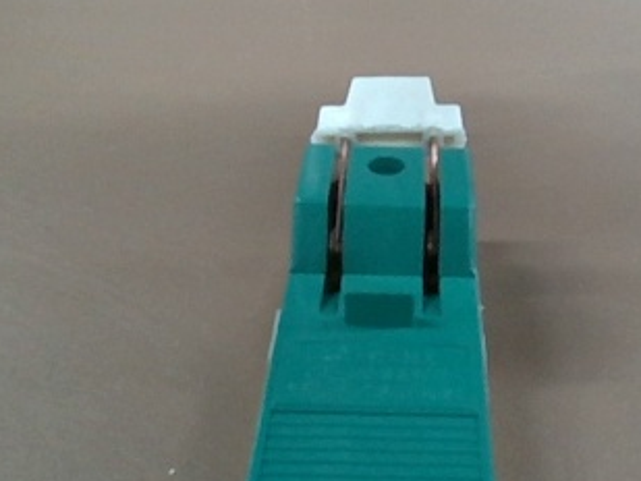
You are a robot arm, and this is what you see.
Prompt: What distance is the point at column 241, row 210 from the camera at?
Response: about 10.5 inches

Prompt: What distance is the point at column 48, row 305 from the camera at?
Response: about 9.1 inches

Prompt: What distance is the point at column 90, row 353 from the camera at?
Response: about 8.4 inches

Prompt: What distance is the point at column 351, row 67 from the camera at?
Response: about 14.3 inches

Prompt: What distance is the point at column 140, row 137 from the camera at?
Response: about 12.3 inches

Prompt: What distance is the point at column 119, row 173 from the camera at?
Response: about 11.4 inches

